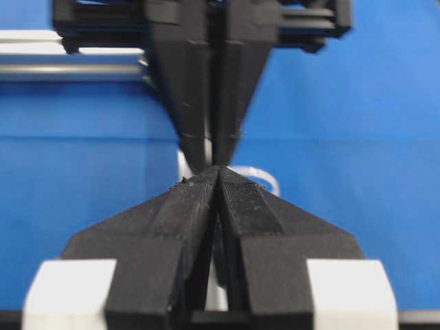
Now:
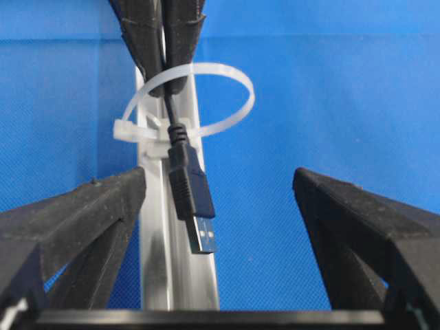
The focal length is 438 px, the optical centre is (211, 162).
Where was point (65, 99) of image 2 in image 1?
[120, 186]
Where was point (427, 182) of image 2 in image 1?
[422, 267]
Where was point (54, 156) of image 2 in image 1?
hidden
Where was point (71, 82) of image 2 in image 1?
[125, 172]
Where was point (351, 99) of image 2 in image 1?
[356, 194]
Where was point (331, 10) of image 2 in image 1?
[338, 119]
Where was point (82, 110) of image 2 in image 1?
[134, 195]
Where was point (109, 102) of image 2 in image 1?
[156, 189]
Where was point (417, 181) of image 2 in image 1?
[413, 266]
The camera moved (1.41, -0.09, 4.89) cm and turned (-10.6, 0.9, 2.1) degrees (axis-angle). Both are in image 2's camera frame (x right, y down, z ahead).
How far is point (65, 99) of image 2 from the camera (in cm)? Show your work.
In image 1: (120, 186)
Lens distortion: small
Without the rotation = (120, 186) rotated by (10.6, -0.9, -2.1) degrees = (112, 108)
Parallax in x = 112 - 65 = 47 px
Pixels from centre = 112 - 211 = -99 px
Depth = (focal length * move right - pixels from centre * move ahead) / parallax = (438 * 1.41 - (-99) * 4.89) / 47 = (617.58 - (-484.11)) / 47 = 1101.69 / 47 = 23.4 cm
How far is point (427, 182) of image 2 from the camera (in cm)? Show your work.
In image 1: (422, 267)
Lens distortion: small
Without the rotation = (422, 267) rotated by (10.6, -0.9, -2.1) degrees = (411, 176)
Parallax in x = 411 - 427 = -16 px
Pixels from centre = 411 - 211 = 200 px
Depth = (focal length * move right - pixels from centre * move ahead) / parallax = (438 * 1.41 - 200 * 4.89) / (-16) = (617.58 - 978) / (-16) = -360.42 / (-16) = 22.5 cm
